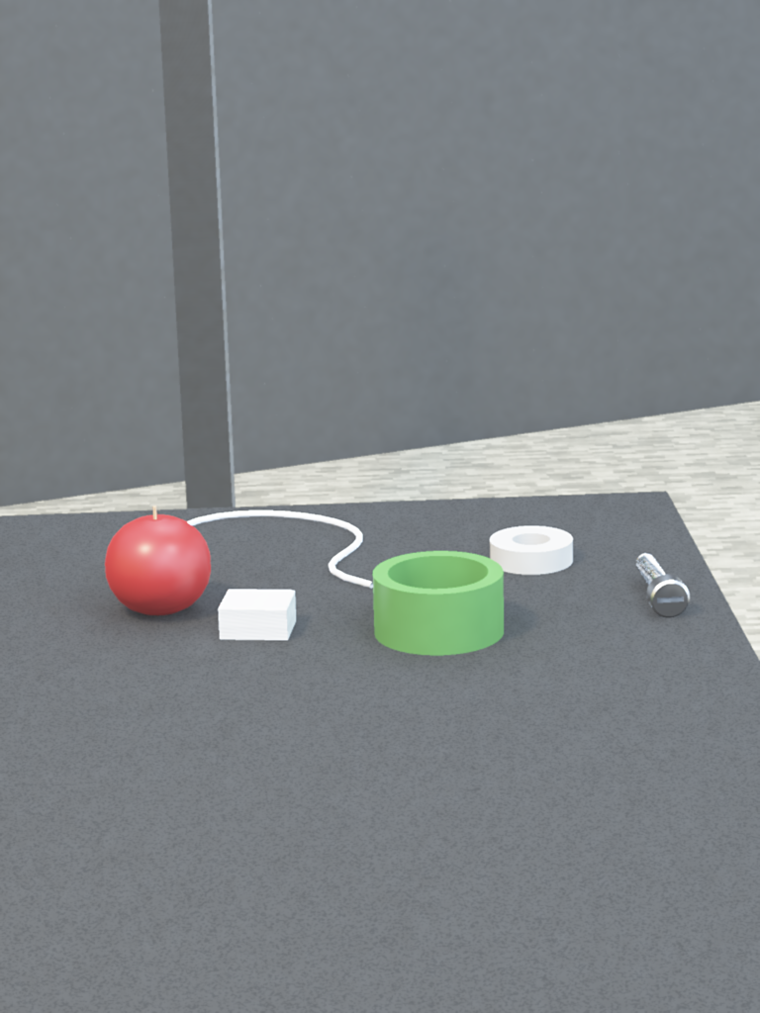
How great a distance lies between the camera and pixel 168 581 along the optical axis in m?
1.729

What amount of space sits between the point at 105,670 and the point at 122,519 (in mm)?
364

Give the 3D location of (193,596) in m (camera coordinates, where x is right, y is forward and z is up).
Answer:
(-0.144, 1.750, -0.069)

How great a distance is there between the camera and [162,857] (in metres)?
1.364

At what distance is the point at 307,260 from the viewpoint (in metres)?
4.604

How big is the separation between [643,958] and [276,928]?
0.677ft

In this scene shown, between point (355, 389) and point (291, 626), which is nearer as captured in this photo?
point (291, 626)

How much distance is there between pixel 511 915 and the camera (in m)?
1.281

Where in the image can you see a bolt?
(663,588)

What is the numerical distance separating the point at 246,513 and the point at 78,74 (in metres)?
2.508

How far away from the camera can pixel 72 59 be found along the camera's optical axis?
14.146ft

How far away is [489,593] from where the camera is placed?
5.492ft

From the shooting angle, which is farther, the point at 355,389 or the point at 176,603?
the point at 355,389

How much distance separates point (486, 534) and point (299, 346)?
2745mm

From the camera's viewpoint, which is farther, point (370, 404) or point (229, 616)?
point (370, 404)

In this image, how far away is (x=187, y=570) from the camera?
1735 millimetres

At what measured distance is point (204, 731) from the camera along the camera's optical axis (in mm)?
1546

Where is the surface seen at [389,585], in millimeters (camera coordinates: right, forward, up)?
(7, 1677, -58)
